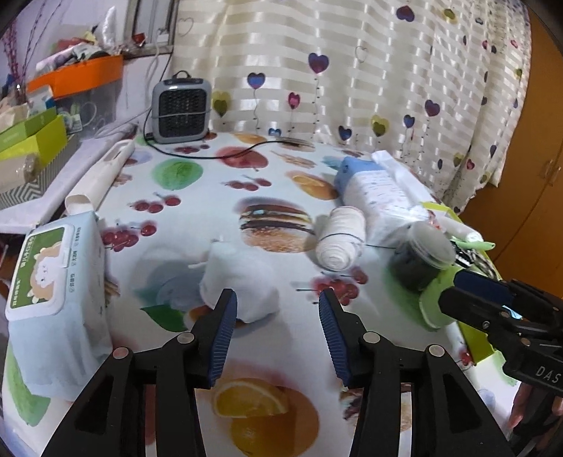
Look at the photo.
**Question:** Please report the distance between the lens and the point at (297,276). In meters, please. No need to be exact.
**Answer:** 0.22 meters

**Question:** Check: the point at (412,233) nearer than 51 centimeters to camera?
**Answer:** Yes

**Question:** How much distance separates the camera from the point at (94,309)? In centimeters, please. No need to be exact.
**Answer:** 11 centimeters

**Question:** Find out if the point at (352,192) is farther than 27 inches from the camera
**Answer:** No

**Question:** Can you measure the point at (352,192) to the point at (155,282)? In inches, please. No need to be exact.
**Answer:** 10 inches

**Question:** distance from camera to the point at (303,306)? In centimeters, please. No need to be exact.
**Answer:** 20 centimeters

